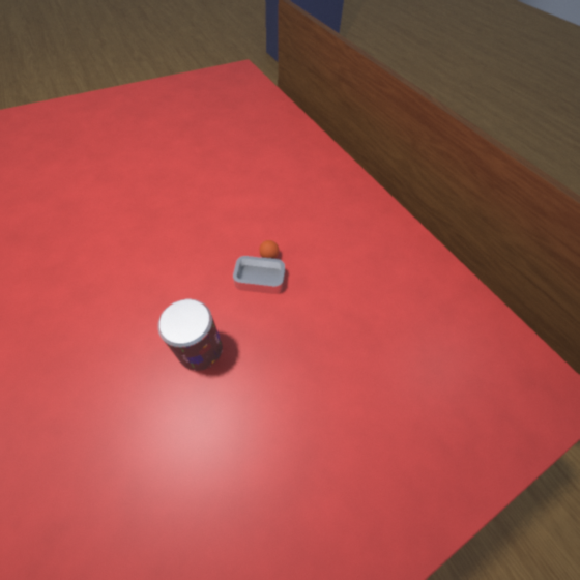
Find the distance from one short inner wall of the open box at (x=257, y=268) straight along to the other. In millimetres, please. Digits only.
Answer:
79
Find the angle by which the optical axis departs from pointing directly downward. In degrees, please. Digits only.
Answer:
32
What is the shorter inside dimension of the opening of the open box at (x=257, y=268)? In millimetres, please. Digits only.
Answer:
48
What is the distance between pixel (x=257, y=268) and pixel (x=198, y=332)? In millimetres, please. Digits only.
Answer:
221
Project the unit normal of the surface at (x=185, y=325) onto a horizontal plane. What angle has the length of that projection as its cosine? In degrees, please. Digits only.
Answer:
90
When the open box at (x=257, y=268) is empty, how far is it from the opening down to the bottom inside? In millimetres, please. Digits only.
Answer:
21
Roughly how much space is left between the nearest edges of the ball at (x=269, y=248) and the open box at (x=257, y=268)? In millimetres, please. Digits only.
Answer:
6
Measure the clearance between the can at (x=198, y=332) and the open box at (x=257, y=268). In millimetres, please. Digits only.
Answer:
95
